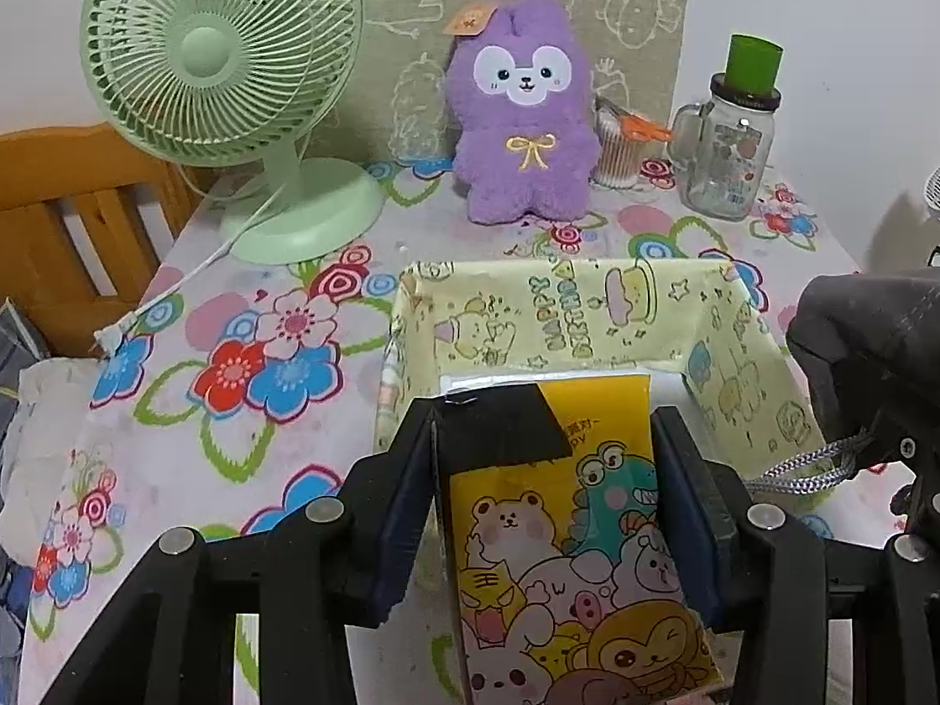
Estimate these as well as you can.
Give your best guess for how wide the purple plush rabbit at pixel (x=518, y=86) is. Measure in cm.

12.3 cm or so.

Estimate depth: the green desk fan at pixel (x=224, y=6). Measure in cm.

Close to 24.5 cm.

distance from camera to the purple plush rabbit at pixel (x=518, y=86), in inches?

17.4 in or so.

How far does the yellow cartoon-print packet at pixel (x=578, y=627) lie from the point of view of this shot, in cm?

The depth is 8.0 cm.

